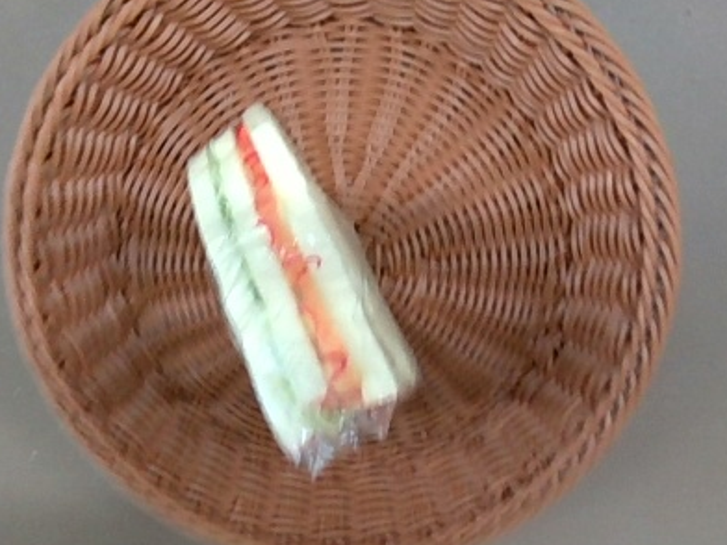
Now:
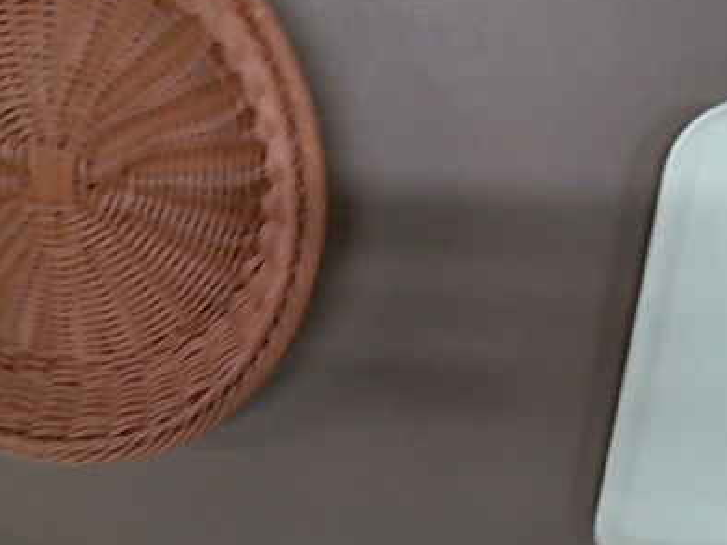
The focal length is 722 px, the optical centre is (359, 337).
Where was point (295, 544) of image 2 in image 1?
out of view
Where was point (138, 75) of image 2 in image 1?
[437, 153]
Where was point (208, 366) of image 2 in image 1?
[506, 453]
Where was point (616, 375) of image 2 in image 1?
out of view
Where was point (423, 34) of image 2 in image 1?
out of view
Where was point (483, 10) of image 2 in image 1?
out of view
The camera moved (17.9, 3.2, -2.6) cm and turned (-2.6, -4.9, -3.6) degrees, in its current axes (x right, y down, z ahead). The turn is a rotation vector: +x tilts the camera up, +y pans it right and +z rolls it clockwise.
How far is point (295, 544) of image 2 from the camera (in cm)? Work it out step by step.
Same point in image 1: out of view, so can't triangulate
Depth by eye ≈ 45.2 cm
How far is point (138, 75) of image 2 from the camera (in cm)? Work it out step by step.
Same point in image 1: (437, 153)
Lens distortion: small
Without the rotation = (437, 153) rotated by (2.6, 4.9, 3.6) degrees = (514, 122)
Shift in x = 514 - 138 = 376 px
Pixels from centre = 514 - 359 = 155 px
Depth = (focal length * move right - pixels from centre * move ahead) / shift = (722 * 17.9 - 155 * (-2.6)) / 376 = (12923.8 - (-403)) / 376 = 13326.8 / 376 = 35.4 cm
